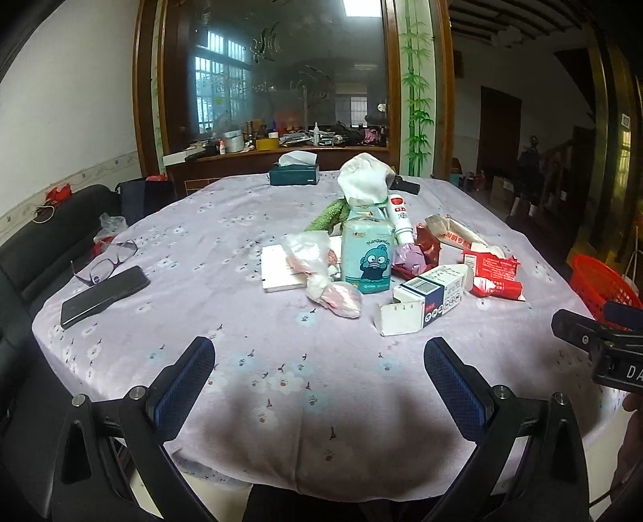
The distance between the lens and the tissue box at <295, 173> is 705 mm.
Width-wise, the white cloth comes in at 61 mm.
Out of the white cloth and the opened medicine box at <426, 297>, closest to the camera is the opened medicine box.
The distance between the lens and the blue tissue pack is 250 mm.
